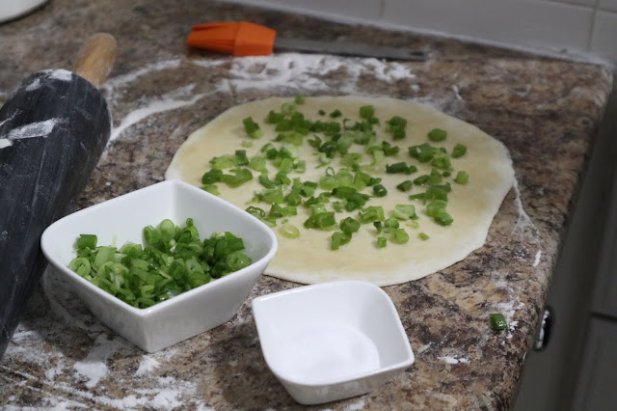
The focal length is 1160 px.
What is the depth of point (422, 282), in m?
0.746
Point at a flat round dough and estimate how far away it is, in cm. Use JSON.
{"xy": [362, 244], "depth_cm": 77.1}
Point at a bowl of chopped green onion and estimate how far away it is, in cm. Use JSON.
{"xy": [160, 261], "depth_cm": 69.4}
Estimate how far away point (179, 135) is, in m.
0.893
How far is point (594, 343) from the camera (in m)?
1.010
